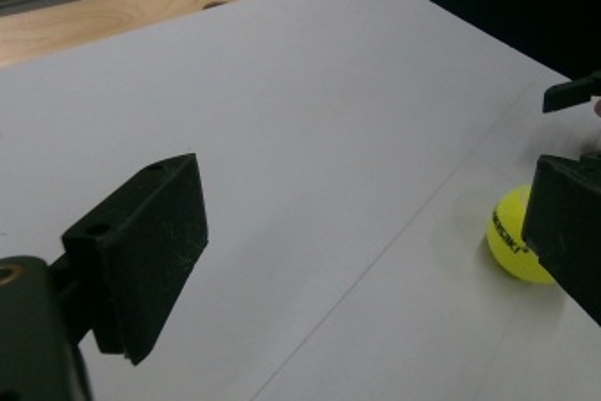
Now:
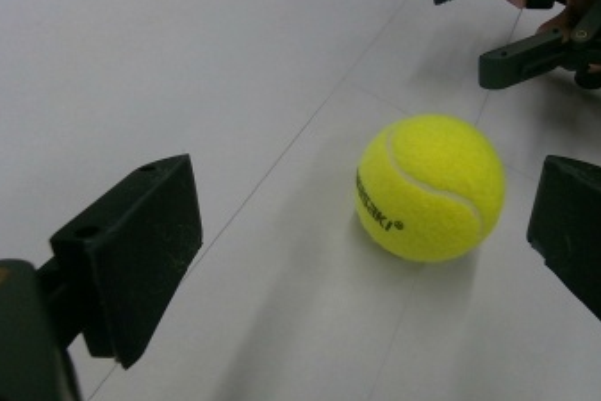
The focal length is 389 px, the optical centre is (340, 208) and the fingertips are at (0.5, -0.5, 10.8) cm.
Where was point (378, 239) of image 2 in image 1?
[505, 260]
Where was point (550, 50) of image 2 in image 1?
out of view
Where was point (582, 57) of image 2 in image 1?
out of view
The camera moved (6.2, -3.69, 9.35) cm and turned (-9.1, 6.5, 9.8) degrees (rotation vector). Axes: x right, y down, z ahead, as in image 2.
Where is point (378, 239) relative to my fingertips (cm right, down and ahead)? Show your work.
In image 1: (505, 260)
Lens distortion: small
Without the rotation = (505, 260) rotated by (9.1, -6.5, -9.8) degrees = (456, 173)
Disparity in x = 456 - 378 = 78 px
Pixels from centre = 456 - 340 = 116 px
Depth = (focal length * move right - pixels from centre * move ahead) / disparity = (389 * 6.2 - 116 * 9.35) / 78 = (2411.8 - 1084.6) / 78 = 1327.2 / 78 = 17.0 cm
Right of the camera = (x - centre x) * depth / focal length = (378 - 340) * 17.0 / 389 = 1.7 cm
Down from the camera = (y - centre y) * depth / focal length = (239 - 208) * 17.0 / 389 = 1.4 cm
From the fingertips = (right, down, depth) - fingertips = (1.7, 1.4, 17.0) - (0.5, -0.5, 10.8) = (1.2, 1.9, 6.2) cm
Between the fingers? no
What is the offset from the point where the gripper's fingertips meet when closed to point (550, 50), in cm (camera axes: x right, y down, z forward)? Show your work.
In image 1: out of view, so can't triangulate
Depth: about 20.1 cm
Right of the camera: about 11.0 cm
Down from the camera: about -8.3 cm
From the fingertips = (right, down, depth) - fingertips = (11.0, -8.3, 20.1) - (0.5, -0.5, 10.8) = (10.5, -7.8, 9.3) cm
Between the fingers? no
